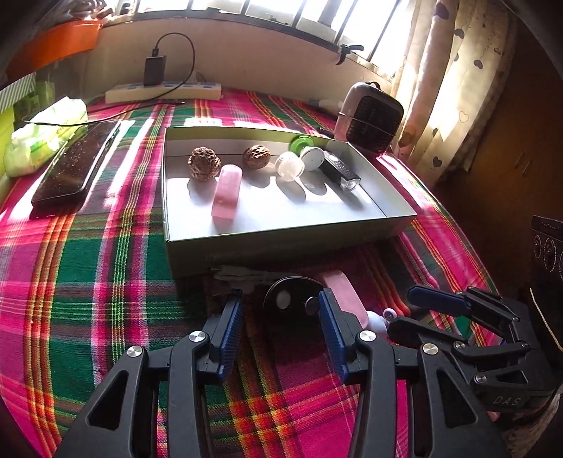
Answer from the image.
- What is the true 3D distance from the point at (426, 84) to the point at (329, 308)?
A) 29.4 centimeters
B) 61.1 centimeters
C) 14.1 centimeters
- B)
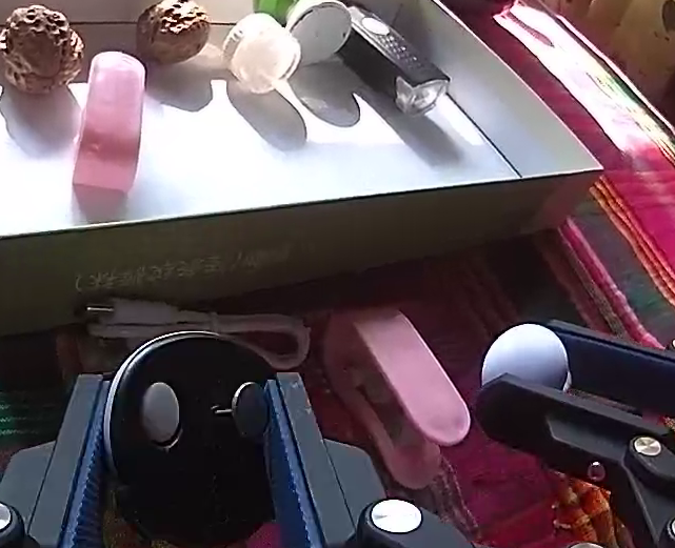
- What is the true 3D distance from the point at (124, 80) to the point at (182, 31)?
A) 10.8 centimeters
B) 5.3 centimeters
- B)
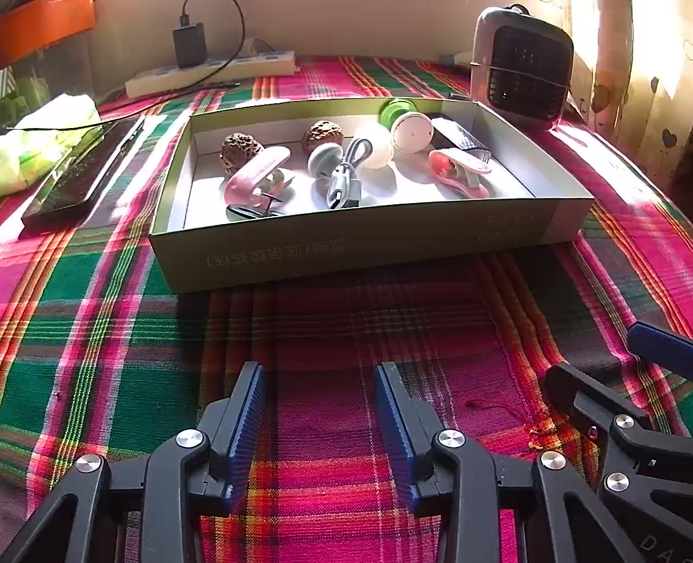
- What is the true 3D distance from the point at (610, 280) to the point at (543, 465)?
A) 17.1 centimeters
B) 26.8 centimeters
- A)
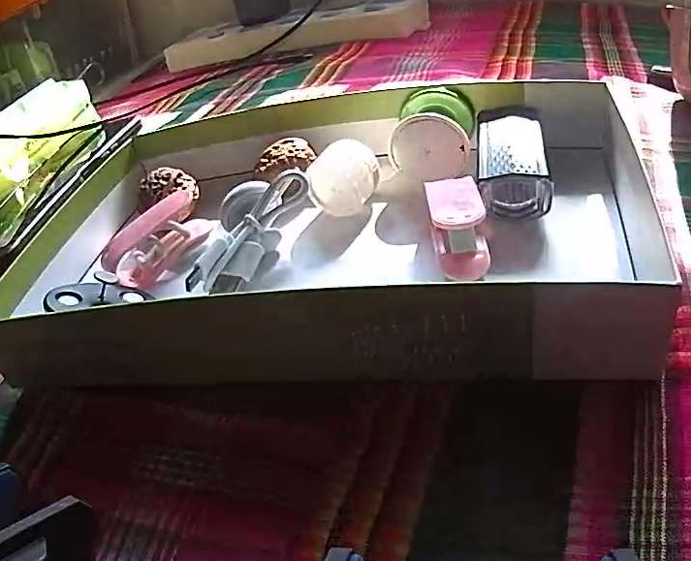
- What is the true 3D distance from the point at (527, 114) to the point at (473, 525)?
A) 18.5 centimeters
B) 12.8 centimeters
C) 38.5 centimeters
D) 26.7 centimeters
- A)
